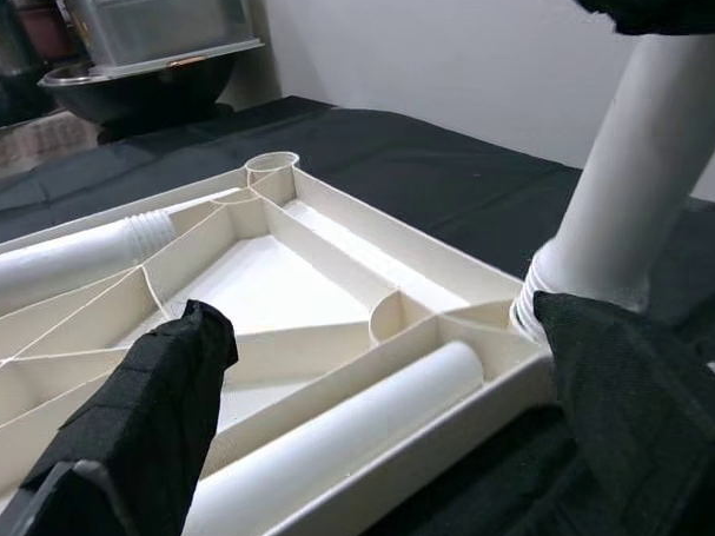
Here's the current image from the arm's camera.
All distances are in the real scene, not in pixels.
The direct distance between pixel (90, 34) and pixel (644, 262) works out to 35 inches.
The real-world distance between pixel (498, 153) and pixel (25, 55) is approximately 37 inches.
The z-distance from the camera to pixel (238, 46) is 32 inches.
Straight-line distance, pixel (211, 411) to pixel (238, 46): 33 inches.
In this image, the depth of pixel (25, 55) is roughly 37 inches.
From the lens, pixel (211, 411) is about 3 inches away.
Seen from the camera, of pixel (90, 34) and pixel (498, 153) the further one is pixel (90, 34).
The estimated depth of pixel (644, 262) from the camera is 9 inches.
